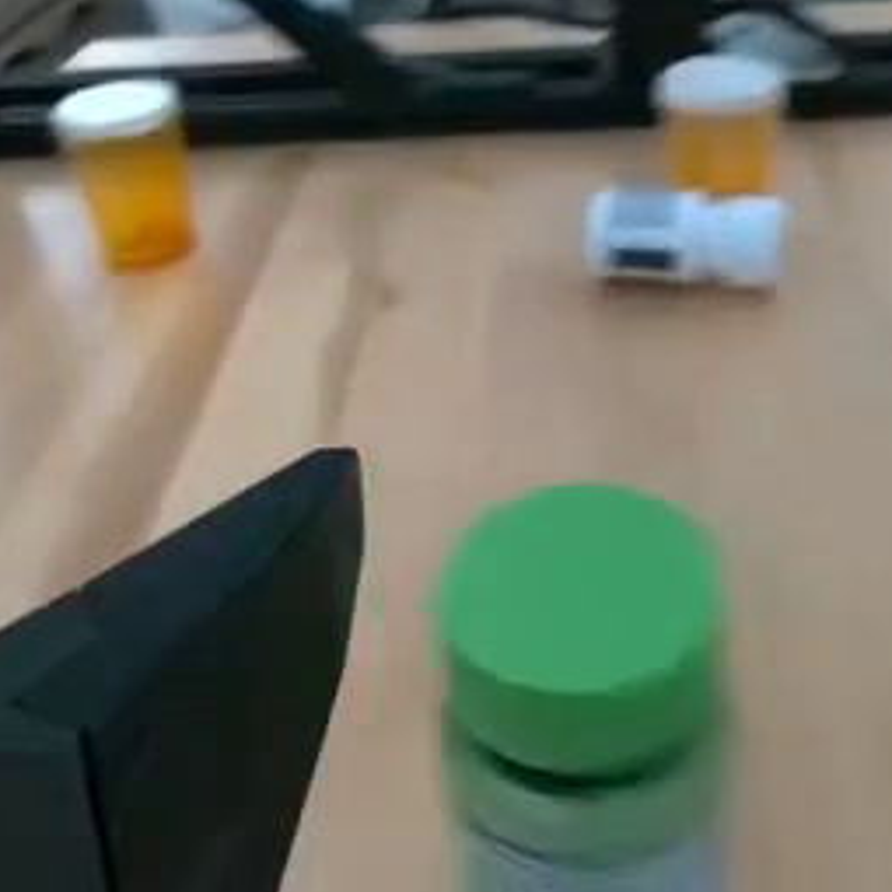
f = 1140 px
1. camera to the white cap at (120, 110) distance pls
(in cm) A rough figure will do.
44 cm
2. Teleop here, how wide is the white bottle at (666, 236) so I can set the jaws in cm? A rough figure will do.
3 cm
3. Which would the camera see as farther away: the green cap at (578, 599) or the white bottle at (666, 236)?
the white bottle
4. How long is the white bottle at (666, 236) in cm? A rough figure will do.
7 cm
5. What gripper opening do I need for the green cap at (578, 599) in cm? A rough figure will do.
4 cm
